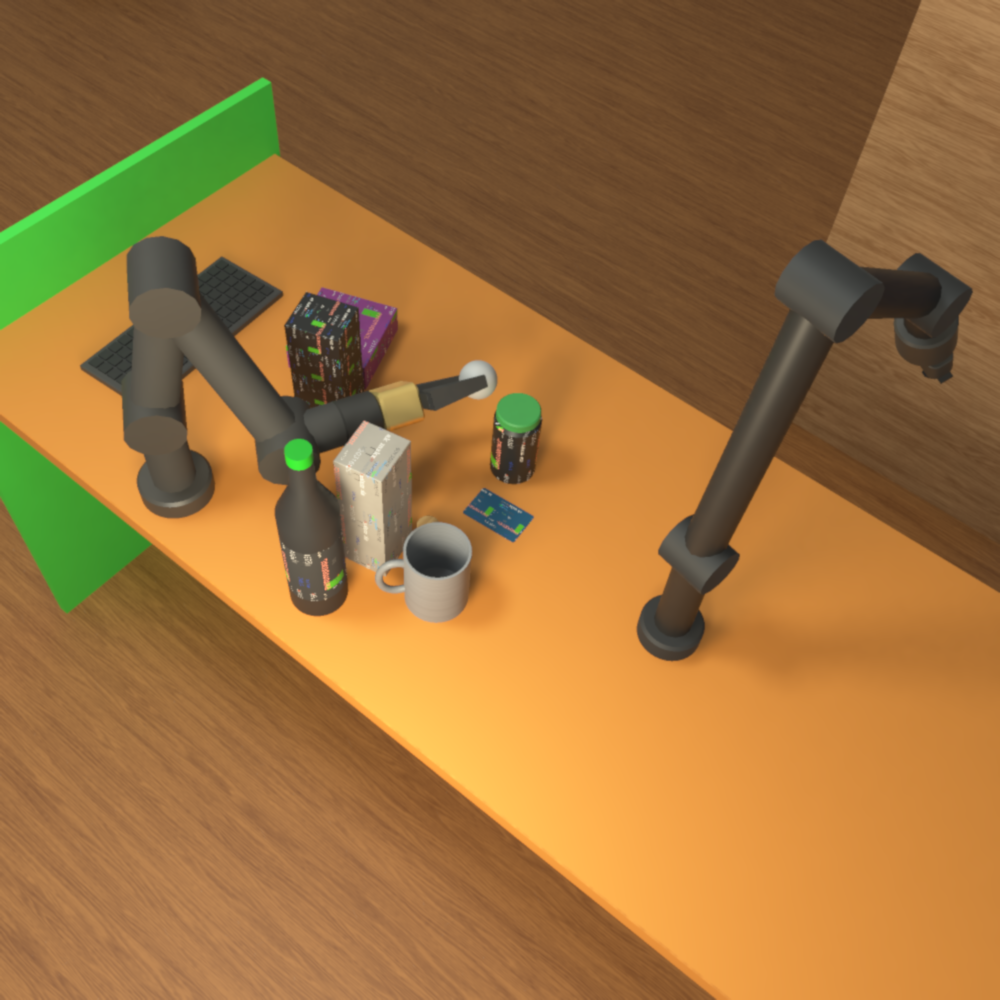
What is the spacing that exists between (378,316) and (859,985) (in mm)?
1097

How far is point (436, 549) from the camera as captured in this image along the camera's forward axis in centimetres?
142.1

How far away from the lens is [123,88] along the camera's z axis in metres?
3.20

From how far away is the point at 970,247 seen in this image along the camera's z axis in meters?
2.02

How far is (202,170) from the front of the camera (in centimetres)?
181.7

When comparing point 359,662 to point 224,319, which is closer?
point 359,662

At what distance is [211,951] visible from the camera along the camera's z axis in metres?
1.85

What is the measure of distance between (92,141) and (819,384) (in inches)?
82.11

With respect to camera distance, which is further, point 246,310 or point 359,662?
point 246,310

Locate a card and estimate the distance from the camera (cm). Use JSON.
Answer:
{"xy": [498, 515], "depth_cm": 151.6}

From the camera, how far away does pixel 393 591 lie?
140.4cm

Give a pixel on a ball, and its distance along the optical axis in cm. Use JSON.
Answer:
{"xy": [478, 371], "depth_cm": 144.0}

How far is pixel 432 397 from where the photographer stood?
1.38 metres

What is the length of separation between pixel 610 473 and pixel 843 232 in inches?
37.00

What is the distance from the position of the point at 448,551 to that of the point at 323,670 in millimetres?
219

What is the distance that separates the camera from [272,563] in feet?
4.76

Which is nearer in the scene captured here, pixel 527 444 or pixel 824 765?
pixel 824 765

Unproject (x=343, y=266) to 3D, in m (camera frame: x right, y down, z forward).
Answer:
(-0.256, -0.382, 1.784)

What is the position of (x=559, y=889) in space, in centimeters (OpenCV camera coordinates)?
(10.6, 69.2, 194.0)
